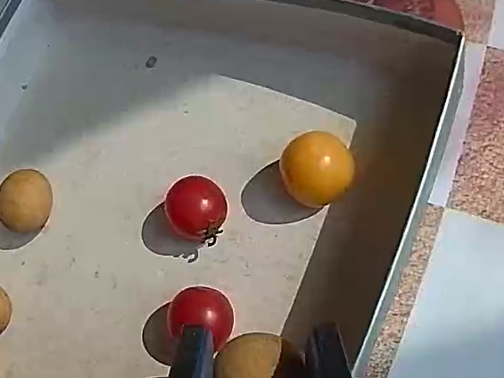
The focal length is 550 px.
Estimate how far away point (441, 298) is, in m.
0.172
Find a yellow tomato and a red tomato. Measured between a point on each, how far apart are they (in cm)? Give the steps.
Yellow tomato: at (316, 163), depth ≈ 17.5 cm
Red tomato: at (197, 305), depth ≈ 17.6 cm
Difference across the image ≈ 6.0 cm
Depth difference = 17.6 - 17.5 = 0.1 cm
Straight-line distance = √(difference across the image² + depth difference²) = √(6.0² + 0.1²) = 6.0 cm
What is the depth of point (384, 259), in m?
0.180
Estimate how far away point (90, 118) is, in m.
0.240
